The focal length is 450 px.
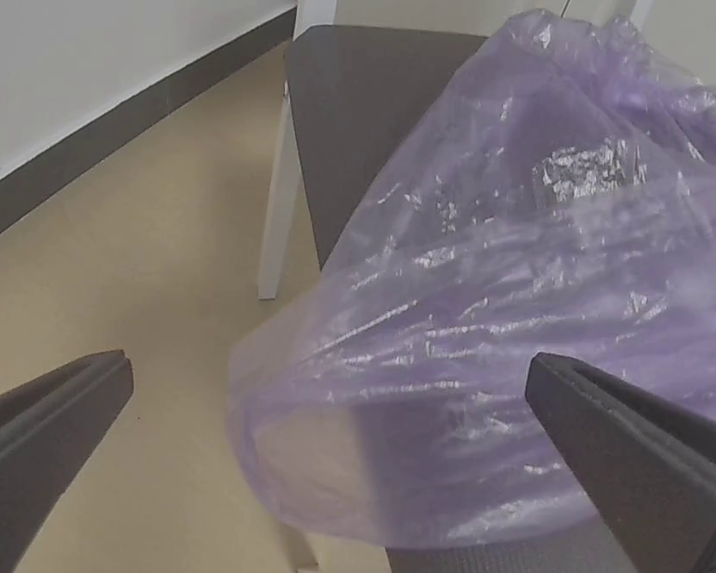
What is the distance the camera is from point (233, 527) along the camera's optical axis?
0.486 metres

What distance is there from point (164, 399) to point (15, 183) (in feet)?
1.289

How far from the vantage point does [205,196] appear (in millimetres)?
716

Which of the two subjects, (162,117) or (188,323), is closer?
(188,323)

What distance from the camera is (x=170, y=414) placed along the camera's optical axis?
532 millimetres

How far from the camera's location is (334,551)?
0.498 m

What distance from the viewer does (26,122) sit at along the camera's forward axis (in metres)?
0.514

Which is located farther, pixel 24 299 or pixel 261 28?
pixel 261 28

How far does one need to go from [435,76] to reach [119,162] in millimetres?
658

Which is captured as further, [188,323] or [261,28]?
[261,28]

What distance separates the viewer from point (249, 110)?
85.6 centimetres

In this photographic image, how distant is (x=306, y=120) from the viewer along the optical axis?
22.3 cm

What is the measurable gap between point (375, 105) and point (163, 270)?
1.650 ft

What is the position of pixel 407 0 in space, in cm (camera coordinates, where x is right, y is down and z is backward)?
(9.4, -48.0, -65.4)

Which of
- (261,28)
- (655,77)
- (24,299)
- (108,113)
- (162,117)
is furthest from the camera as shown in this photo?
(261,28)

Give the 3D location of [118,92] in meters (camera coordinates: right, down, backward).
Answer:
(-0.411, -0.308, -0.641)

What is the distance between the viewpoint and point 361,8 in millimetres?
698

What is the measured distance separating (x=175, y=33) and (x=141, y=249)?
1.306 feet

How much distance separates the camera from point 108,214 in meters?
0.651

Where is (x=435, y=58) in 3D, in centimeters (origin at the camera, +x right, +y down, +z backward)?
(5.6, -15.3, -27.7)

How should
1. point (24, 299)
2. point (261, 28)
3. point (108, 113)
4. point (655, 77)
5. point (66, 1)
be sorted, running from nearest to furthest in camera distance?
point (655, 77) < point (66, 1) < point (24, 299) < point (108, 113) < point (261, 28)

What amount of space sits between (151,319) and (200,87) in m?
0.528

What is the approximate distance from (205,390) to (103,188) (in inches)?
15.35
